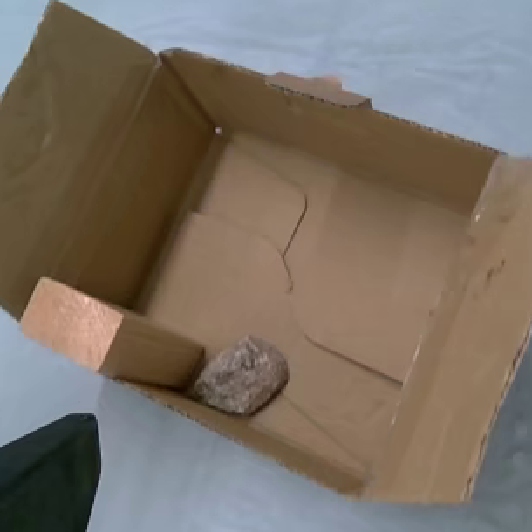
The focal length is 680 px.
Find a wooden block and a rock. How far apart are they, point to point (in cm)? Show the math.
Wooden block: at (107, 337), depth ≈ 38.3 cm
Rock: at (246, 375), depth ≈ 46.2 cm
Gap in the image plane ≈ 7.9 cm
Depth gap = 46.2 - 38.3 = 7.9 cm
Distance = √(gap in the image plane² + depth gap²) = √(7.9² + 7.9²) = 11.2 cm
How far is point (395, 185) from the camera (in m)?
0.484
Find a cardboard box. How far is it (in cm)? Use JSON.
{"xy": [161, 206], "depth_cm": 50.4}
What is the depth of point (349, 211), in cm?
49.0
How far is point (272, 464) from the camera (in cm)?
47.0
